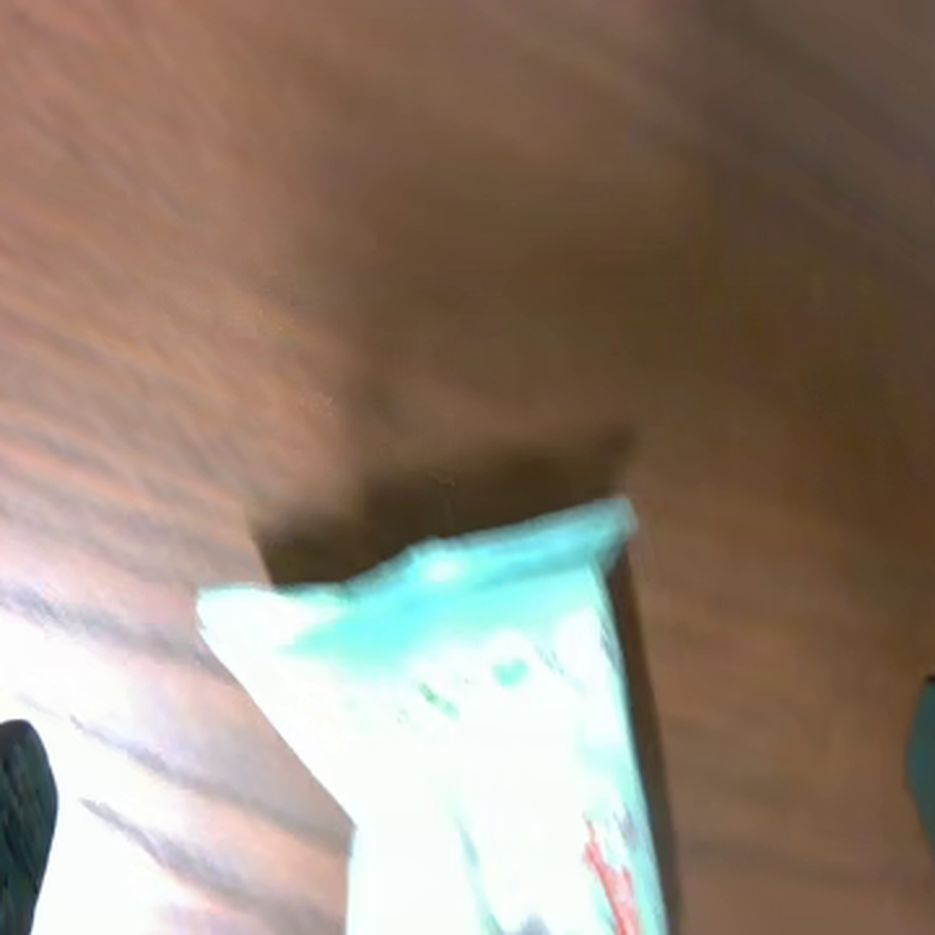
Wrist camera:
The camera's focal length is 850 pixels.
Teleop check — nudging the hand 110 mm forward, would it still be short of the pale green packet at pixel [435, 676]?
Nope.
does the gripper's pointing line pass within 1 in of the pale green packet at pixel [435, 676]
Nope.
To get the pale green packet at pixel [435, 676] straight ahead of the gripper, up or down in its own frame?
Down.
